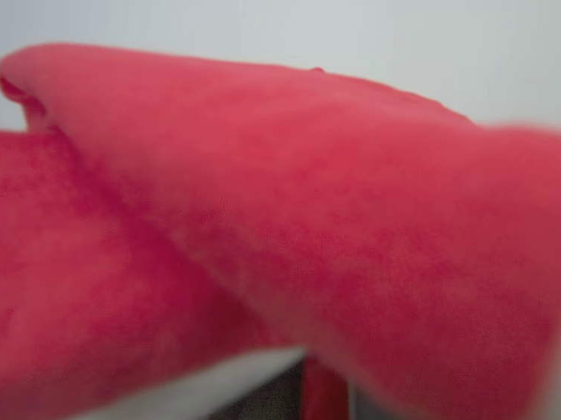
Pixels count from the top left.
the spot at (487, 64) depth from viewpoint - 0.499 m
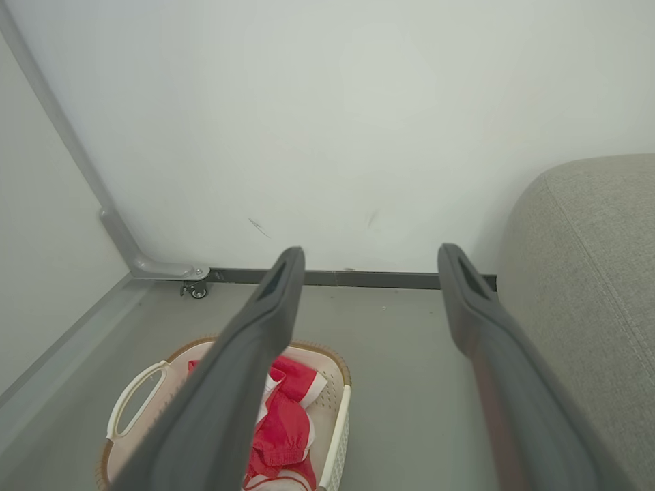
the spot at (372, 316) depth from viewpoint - 0.717 m
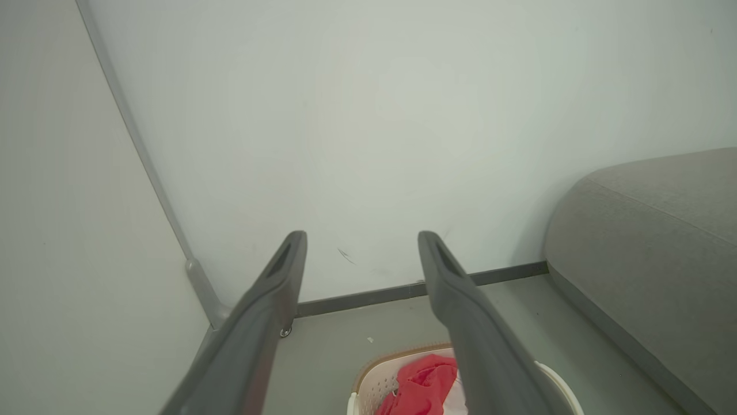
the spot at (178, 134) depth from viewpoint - 0.518 m
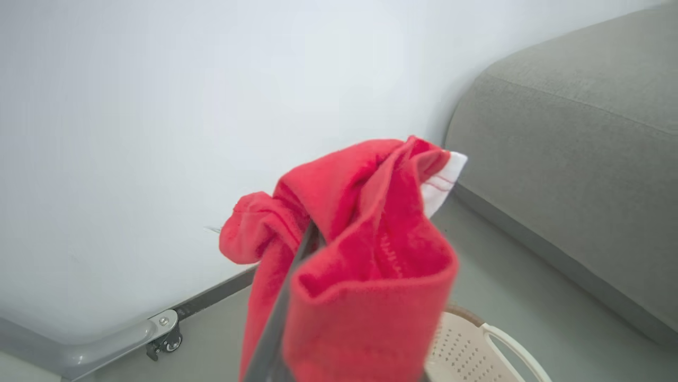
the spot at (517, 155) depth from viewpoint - 0.422 m
